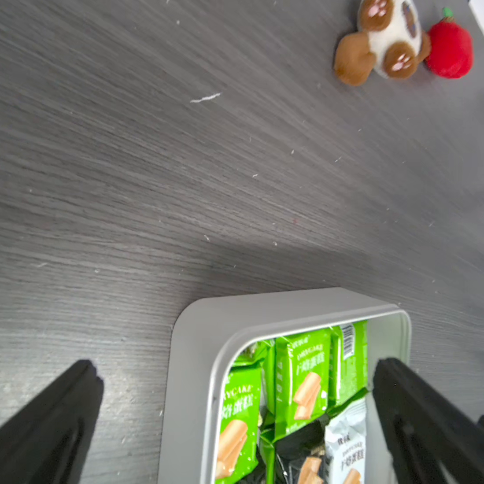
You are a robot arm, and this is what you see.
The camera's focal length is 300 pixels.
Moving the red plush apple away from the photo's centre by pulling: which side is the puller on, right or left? Right
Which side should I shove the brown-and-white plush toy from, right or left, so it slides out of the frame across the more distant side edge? Right
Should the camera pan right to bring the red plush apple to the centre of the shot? Yes
